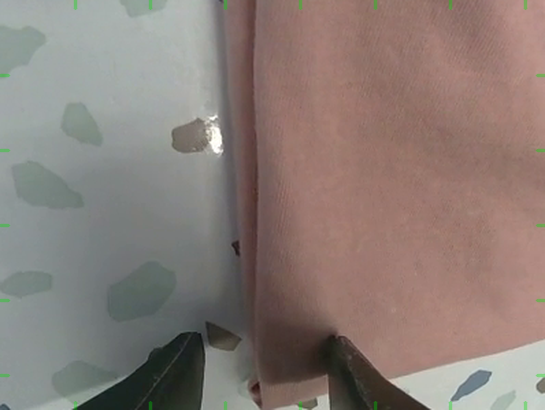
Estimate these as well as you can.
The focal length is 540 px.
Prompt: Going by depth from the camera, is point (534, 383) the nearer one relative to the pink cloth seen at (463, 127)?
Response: No

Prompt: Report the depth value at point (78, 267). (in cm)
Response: 12.9cm

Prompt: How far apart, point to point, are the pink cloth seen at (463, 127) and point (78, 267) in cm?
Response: 10.0cm

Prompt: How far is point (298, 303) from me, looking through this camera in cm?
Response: 14.1cm

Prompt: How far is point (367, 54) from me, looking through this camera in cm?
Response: 11.9cm

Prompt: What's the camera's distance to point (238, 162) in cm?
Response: 13.1cm

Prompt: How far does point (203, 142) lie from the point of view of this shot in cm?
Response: 12.8cm

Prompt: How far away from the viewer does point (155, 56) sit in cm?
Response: 11.7cm

